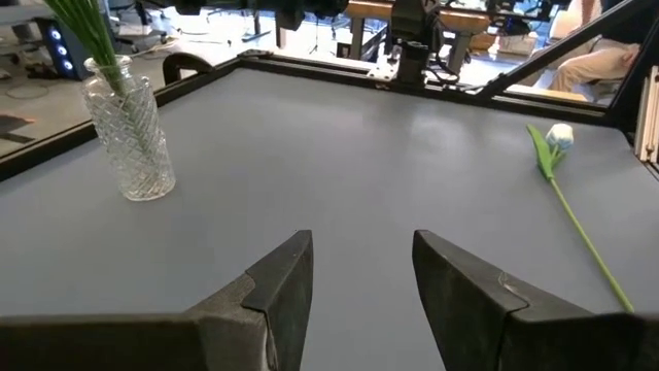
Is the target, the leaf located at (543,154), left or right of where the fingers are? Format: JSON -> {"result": "right"}
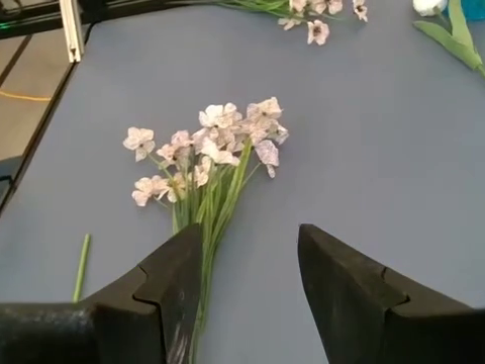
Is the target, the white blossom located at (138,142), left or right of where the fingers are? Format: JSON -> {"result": "left"}
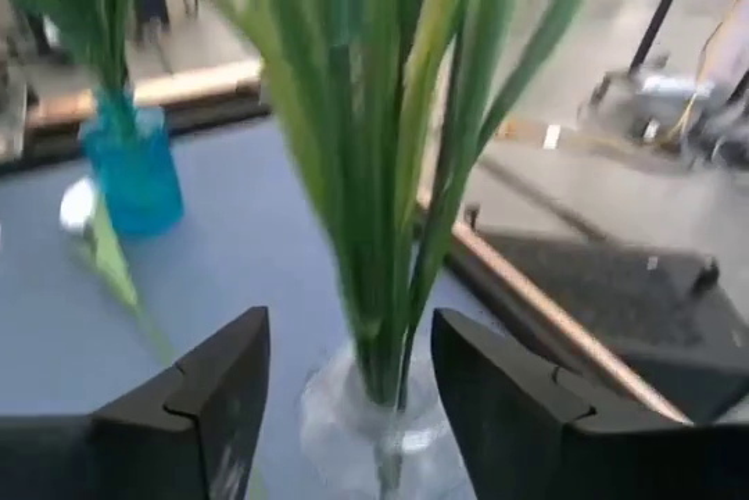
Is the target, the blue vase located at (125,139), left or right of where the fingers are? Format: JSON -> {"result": "left"}
